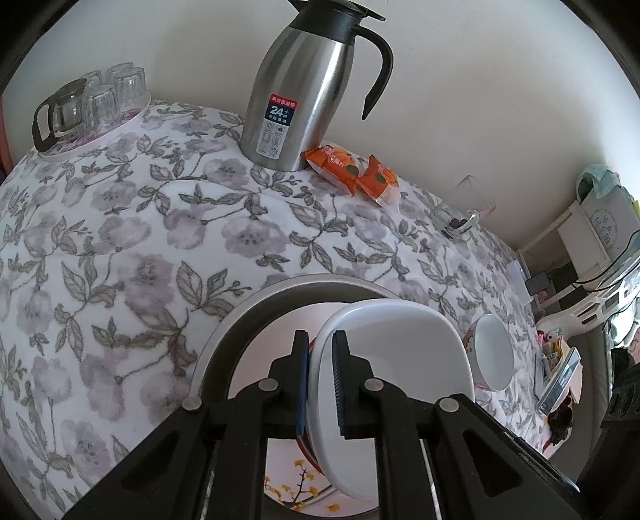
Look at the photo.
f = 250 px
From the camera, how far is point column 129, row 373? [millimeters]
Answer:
158 millimeters
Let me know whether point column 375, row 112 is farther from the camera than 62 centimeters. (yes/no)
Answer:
no
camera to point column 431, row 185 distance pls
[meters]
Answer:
0.507 meters
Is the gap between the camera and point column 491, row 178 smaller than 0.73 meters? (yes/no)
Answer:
yes
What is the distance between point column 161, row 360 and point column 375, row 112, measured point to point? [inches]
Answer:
20.1 inches
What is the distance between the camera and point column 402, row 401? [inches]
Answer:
2.6 inches
